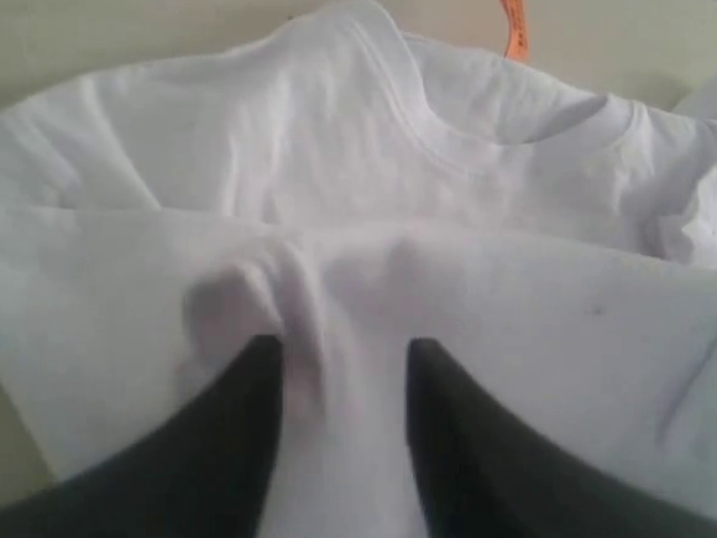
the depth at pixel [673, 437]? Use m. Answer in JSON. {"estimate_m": 0.252}
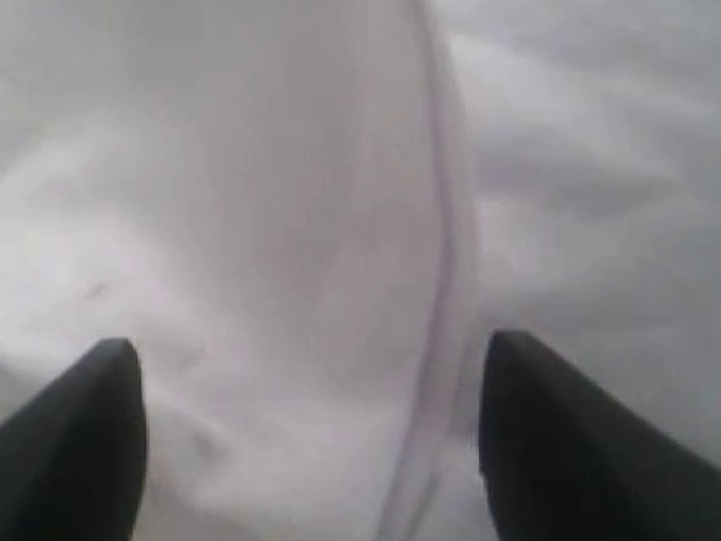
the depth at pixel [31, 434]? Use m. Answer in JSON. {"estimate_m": 0.090}
